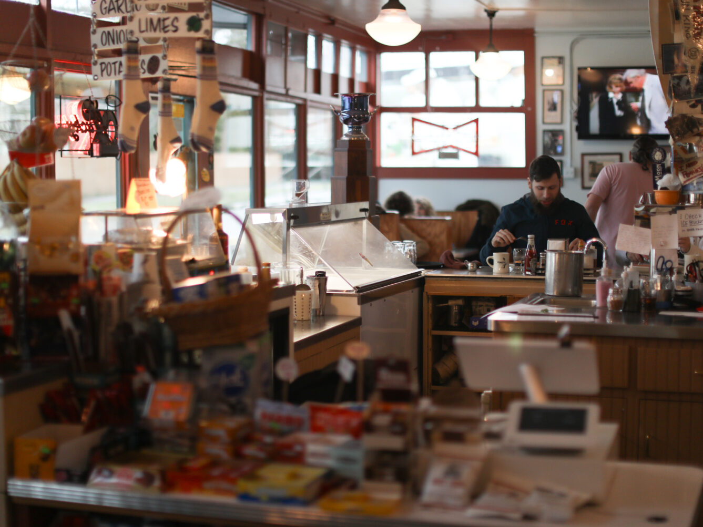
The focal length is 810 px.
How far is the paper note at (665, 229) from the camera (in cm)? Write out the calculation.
Opposite edges: (664, 213), (664, 249)
Real size ≈ 16.1 cm
Size in pixels = 249 - 213 = 36 px
Distance = focal length × real size / size in pixels = 810 × 16.1 / 36 = 362.3 cm
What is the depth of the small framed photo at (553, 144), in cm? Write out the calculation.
Opposite edges: (553, 129), (553, 156)
Real size ≈ 30.6 cm
Size in pixels = 156 - 129 = 27 px
Distance = focal length × real size / size in pixels = 810 × 30.6 / 27 = 918.0 cm
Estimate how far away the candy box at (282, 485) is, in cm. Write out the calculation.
Opposite edges: (237, 480), (321, 486)
Real size ≈ 16.6 cm
Size in pixels = √((321 - 237)² + (486 - 480)²) = 84 px
Distance = focal length × real size / size in pixels = 810 × 16.6 / 84 = 160.1 cm
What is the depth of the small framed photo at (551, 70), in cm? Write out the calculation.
Opposite edges: (552, 56), (552, 85)
Real size ≈ 33.8 cm
Size in pixels = 85 - 56 = 29 px
Distance = focal length × real size / size in pixels = 810 × 33.8 / 29 = 944.1 cm
